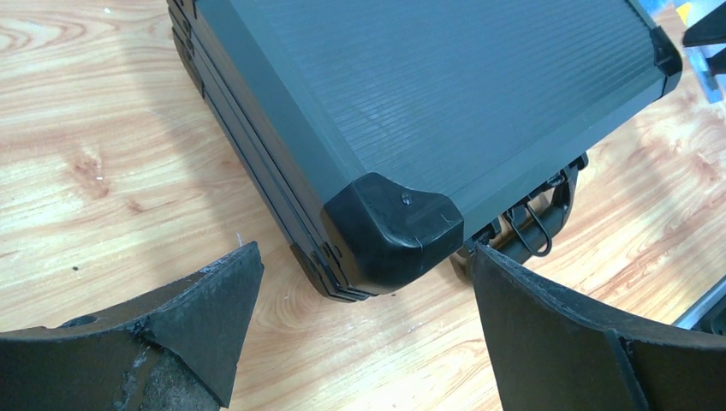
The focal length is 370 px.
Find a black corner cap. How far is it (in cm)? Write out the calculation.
Location: (394, 226)
Edges: (338, 261), (439, 194)
Apparent size = √((439 - 338)² + (261 - 194)²) = 121 px
Actual size ≈ 5.5 cm
Depth = focal length × actual size / apparent size = 370 × 5.5 / 121 = 16.8 cm
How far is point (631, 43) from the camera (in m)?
0.277
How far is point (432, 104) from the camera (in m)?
0.187
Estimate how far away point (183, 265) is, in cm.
21.9
